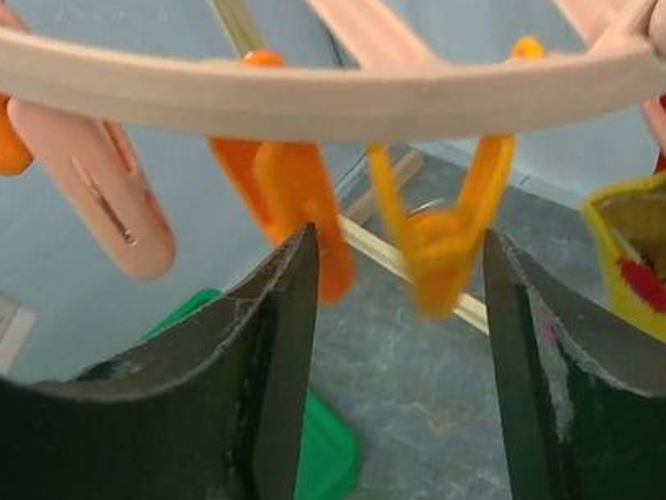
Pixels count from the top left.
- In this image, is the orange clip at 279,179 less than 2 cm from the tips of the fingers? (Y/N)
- N.
